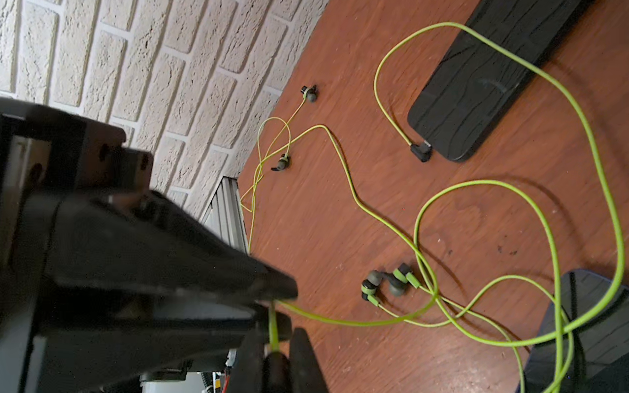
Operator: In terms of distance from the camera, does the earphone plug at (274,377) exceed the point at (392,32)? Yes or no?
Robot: No
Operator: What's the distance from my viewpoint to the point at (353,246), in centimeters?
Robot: Depth: 33.1 cm.
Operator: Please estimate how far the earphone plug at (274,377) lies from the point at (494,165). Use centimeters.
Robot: About 20.8 cm apart.
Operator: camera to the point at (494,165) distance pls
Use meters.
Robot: 0.233 m, roughly.
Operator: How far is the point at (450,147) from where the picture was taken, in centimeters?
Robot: 25.5 cm or so.
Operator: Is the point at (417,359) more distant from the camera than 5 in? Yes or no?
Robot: Yes
